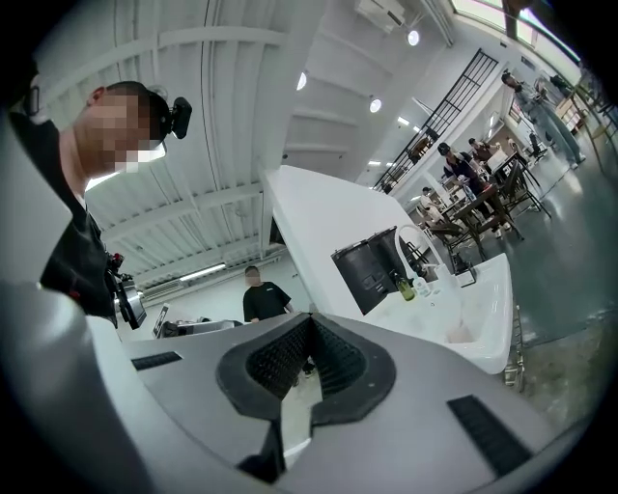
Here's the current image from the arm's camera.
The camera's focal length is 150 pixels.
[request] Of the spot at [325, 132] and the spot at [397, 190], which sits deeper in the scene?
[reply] the spot at [397, 190]
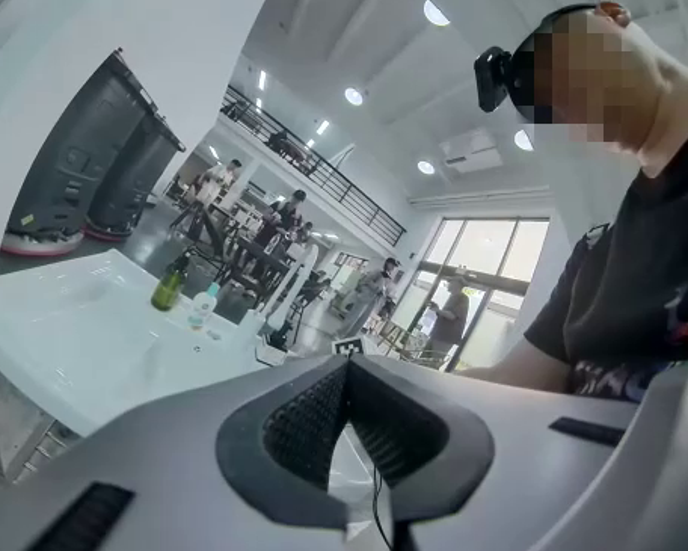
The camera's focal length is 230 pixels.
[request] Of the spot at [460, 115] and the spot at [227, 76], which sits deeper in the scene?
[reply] the spot at [460, 115]
